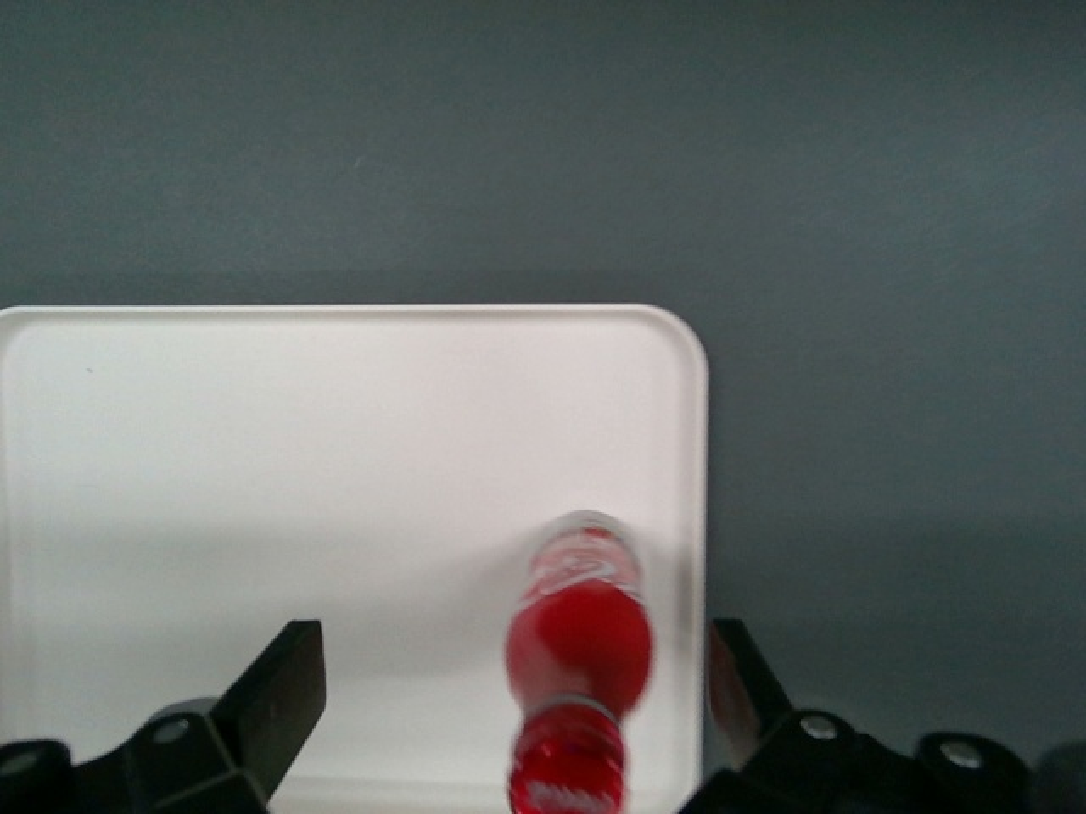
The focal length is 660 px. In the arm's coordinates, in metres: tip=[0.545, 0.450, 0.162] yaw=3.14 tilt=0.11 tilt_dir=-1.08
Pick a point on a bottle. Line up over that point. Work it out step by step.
Bottle: pixel (579, 643)
Spot straight below the gripper: (552, 499)
Error right in the picture ≈ 0.015 m
Error up in the picture ≈ -0.021 m
Picture right, in the arm's axes = (cos(yaw), sin(yaw)) = (cos(3.14), sin(3.14)) = (-1.000, 0.002)
Picture up, in the arm's axes = (-sin(yaw), cos(yaw)) = (-0.002, -1.000)
Move = error right · picture right + error up · picture up = 0.015 · (-1.000, 0.002) + (-0.021) · (-0.002, -1.000) = (-0.015, 0.021) m
New position = tip + move = (0.545, 0.450) + (-0.015, 0.021) = (0.530, 0.471) m
Distance to move = √((-0.015)² + 0.021²) = 0.026 m
Lined up before the move (within 0.02 m)? 0.026 ≥ 0.02, so no
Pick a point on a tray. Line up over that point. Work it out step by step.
Tray: pixel (224, 473)
Spot straight below the gripper: (552, 499)
Error right in the picture ≈ -0.173 m
Error up in the picture ≈ 0.015 m
Picture right, in the arm's axes = (cos(yaw), sin(yaw)) = (cos(3.14), sin(3.14)) = (-1.000, 0.002)
Picture up, in the arm's axes = (-sin(yaw), cos(yaw)) = (-0.002, -1.000)
Move = error right · picture right + error up · picture up = -0.173 · (-1.000, 0.002) + 0.015 · (-0.002, -1.000) = (0.173, -0.015) m
New position = tip + move = (0.545, 0.450) + (0.173, -0.015) = (0.718, 0.435) m
Distance to move = √(0.173² + (-0.015)²) = 0.174 m
Lined up before the move (within 0.02 m)? 0.174 ≥ 0.02, so no
